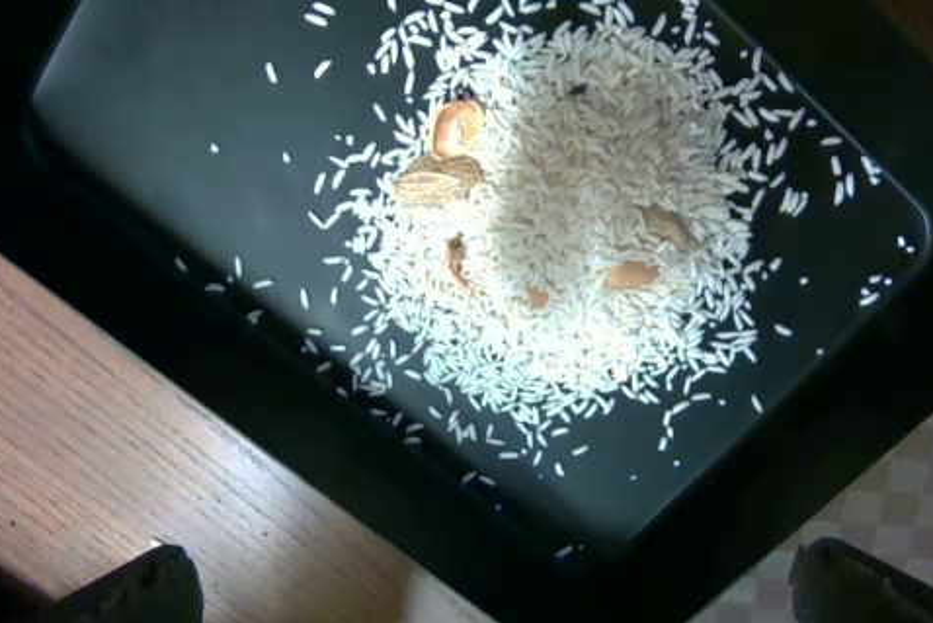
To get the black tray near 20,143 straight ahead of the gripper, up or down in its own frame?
Up.
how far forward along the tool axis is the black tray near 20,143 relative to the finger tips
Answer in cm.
13.7 centimetres.
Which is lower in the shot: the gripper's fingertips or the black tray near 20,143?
The gripper's fingertips.
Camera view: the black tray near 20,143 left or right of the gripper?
Left.
